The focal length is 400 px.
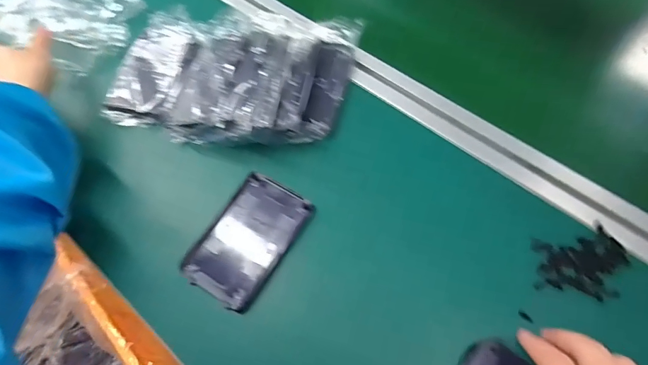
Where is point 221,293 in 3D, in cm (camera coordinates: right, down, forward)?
(-8.5, 9.1, 32.6)

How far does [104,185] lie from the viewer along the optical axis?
15.22 inches

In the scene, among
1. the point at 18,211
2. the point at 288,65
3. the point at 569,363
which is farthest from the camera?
the point at 288,65

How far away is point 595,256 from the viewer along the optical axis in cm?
32.5

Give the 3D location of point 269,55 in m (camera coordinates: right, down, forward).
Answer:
(-0.054, -0.125, 0.390)

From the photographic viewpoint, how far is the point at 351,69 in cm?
42.0

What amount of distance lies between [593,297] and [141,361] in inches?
24.14

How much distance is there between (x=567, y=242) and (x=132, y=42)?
482mm

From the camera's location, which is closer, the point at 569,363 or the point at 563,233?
the point at 569,363

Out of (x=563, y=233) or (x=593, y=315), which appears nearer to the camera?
(x=593, y=315)

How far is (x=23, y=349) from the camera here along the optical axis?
81.8 cm

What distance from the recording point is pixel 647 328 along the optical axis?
11.78 inches

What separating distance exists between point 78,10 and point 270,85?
276mm

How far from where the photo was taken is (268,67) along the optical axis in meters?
0.383

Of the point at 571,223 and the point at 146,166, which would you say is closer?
the point at 571,223

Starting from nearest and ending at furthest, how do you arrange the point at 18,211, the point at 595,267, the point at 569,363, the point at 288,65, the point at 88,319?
the point at 569,363
the point at 18,211
the point at 595,267
the point at 288,65
the point at 88,319

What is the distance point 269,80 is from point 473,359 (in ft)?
0.957

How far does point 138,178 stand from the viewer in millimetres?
395

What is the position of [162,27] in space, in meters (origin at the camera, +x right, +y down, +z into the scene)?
(-0.183, -0.175, 0.450)

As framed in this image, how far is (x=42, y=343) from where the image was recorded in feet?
2.750

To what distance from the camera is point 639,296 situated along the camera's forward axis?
1.004ft

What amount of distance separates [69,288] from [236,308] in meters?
0.508

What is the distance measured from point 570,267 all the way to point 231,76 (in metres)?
0.340
